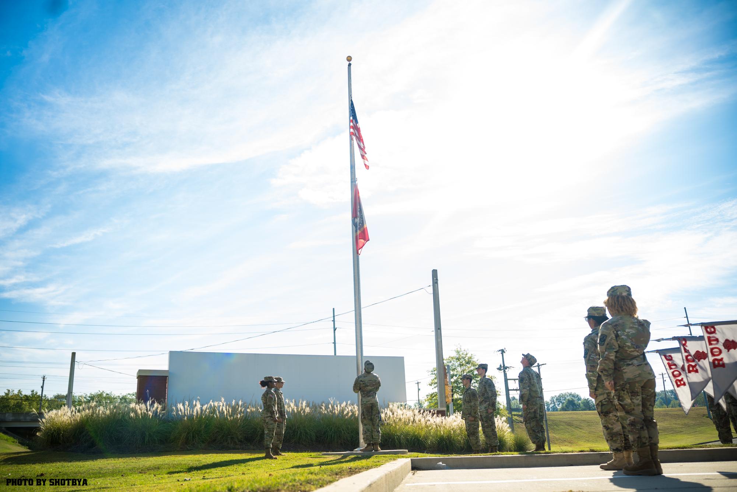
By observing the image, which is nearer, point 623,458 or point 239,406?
point 623,458

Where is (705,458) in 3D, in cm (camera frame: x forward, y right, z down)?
(754, 506, 319)

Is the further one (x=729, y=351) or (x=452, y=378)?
(x=452, y=378)

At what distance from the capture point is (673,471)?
5.89 meters

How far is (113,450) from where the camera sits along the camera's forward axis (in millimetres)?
13727

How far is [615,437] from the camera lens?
618 cm

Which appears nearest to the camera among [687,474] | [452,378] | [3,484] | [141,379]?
[687,474]

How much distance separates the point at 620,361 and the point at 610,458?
10.6 ft

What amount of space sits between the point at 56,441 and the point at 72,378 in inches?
1140

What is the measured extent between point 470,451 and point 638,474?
7151 millimetres

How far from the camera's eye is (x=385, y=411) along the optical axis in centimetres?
1483

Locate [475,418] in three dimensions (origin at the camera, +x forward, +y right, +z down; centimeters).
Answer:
(1167, 249, 402)

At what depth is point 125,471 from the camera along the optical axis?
29.3 ft

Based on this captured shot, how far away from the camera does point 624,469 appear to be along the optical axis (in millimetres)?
5621

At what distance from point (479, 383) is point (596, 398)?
16.5ft

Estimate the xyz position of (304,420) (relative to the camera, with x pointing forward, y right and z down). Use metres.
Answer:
(15.34, -1.96, 5.32)

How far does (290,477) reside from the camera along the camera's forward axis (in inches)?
192

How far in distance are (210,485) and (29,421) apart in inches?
1721

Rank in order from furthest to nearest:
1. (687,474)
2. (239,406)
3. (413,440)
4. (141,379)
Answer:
(141,379) > (239,406) > (413,440) > (687,474)

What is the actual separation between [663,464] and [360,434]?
612 centimetres

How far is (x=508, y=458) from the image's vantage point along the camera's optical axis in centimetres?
841

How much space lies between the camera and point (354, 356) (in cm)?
2667

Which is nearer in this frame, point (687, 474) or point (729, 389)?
point (687, 474)
